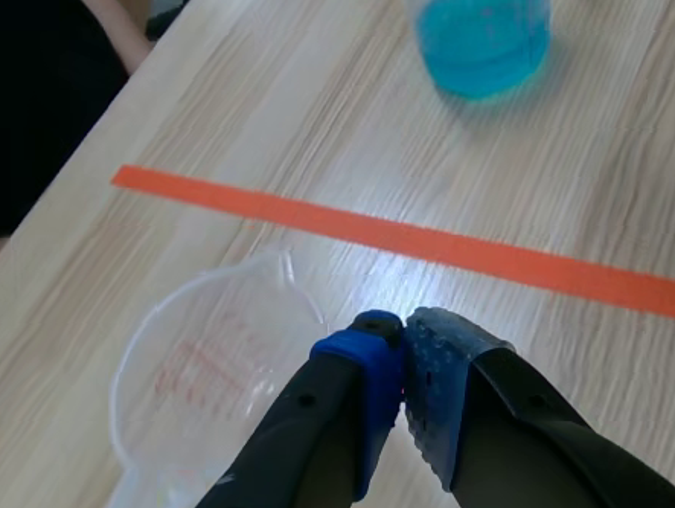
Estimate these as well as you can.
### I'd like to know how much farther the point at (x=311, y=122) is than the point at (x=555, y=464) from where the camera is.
34.2 cm

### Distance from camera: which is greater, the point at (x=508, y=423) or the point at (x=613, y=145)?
the point at (x=613, y=145)

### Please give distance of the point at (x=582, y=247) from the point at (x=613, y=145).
6.6 cm

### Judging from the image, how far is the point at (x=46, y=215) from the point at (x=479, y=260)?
33.6 cm

